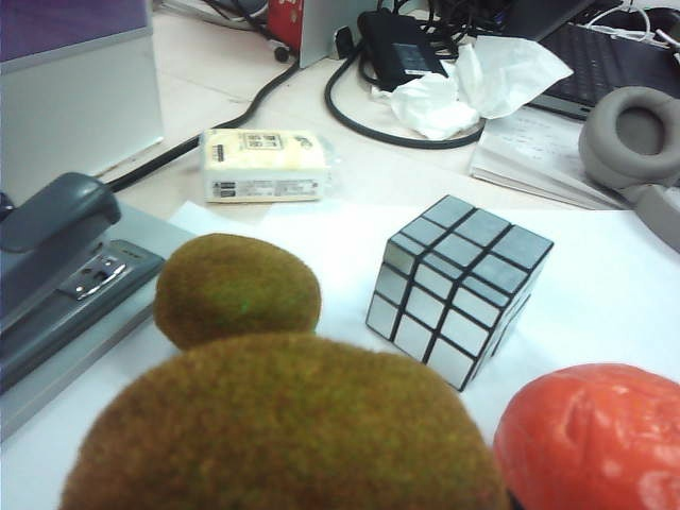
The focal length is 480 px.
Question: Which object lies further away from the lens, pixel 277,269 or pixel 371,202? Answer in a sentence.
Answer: Of pixel 277,269 and pixel 371,202, the camera is farther from pixel 371,202.

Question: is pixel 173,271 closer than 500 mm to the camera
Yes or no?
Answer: Yes.

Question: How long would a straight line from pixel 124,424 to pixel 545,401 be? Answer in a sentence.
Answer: Pixel 545,401 lies at a distance from pixel 124,424 of about 129 mm.

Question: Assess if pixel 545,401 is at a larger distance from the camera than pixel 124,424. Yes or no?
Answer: Yes.

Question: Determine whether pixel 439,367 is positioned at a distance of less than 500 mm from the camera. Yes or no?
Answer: Yes.

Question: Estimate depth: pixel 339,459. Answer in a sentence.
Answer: The image puts pixel 339,459 at a depth of 63 mm.

